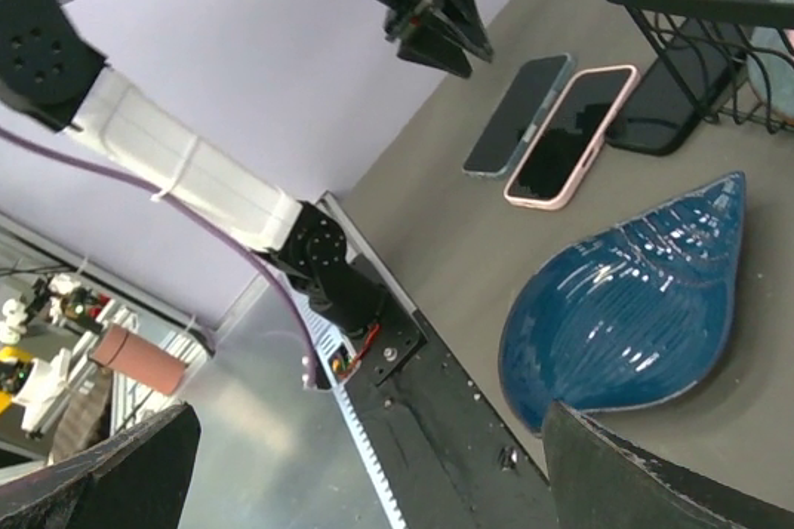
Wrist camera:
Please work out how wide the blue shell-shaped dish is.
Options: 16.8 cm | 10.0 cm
16.8 cm
